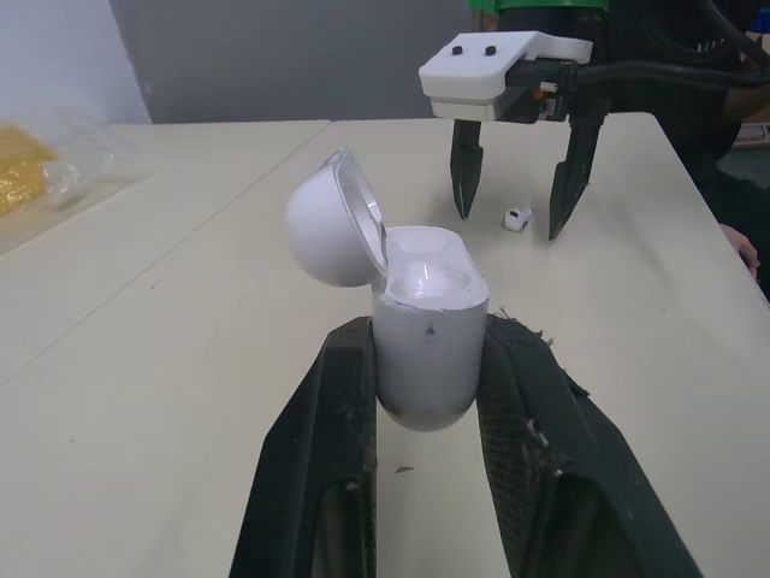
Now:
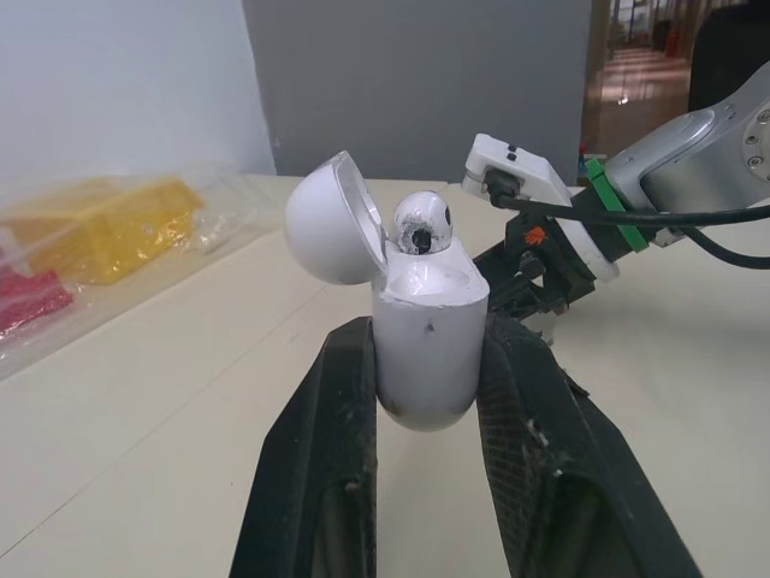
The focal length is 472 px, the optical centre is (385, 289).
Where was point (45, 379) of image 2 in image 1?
out of view
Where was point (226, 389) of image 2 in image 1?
[74, 347]
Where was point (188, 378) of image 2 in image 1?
[29, 341]
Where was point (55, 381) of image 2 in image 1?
out of view
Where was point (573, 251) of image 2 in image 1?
moved
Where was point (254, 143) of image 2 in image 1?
[120, 90]
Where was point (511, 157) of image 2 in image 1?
moved
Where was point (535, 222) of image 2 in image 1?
moved
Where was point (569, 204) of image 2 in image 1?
moved
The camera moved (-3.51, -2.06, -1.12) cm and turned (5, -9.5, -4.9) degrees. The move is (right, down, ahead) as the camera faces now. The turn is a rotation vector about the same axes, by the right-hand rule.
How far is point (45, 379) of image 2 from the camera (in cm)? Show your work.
Match in image 1: out of view, so can't triangulate
Estimated depth ≈ 34.5 cm
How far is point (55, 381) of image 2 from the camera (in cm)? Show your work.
Match in image 1: out of view, so can't triangulate
Estimated depth ≈ 34.2 cm
